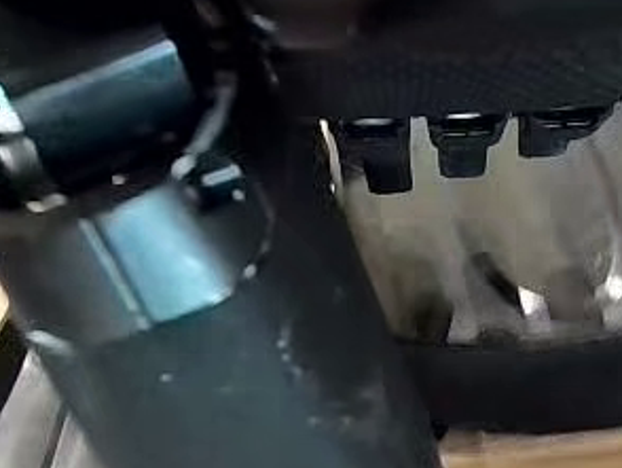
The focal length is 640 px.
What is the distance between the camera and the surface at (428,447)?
73 mm.
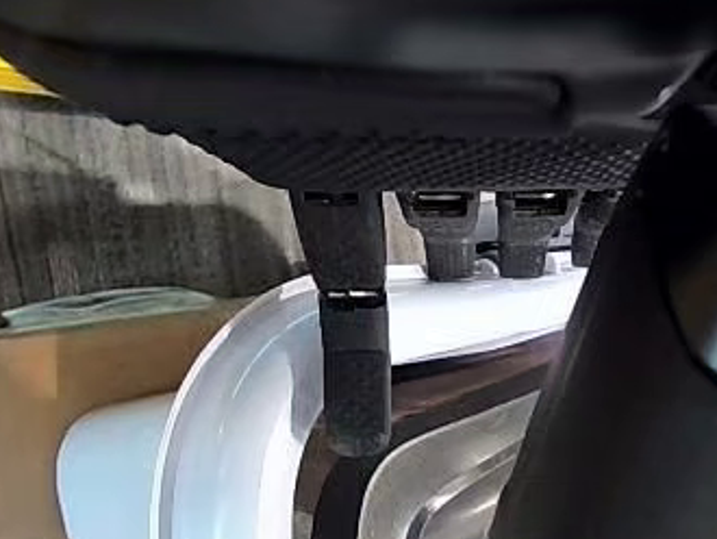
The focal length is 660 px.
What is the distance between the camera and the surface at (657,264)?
60 mm.
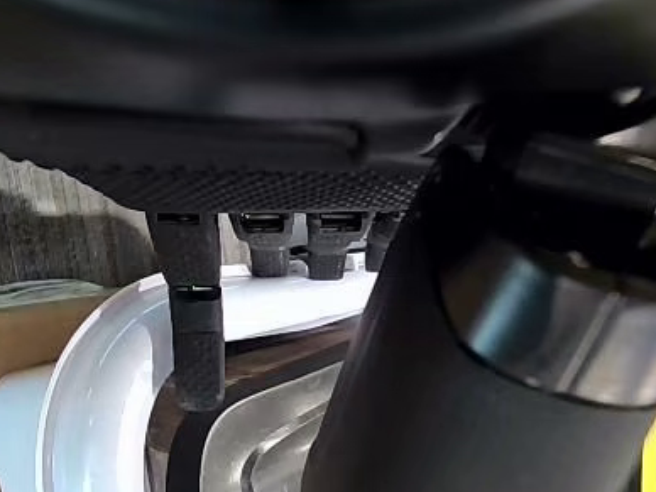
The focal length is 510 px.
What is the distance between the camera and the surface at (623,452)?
64 mm.
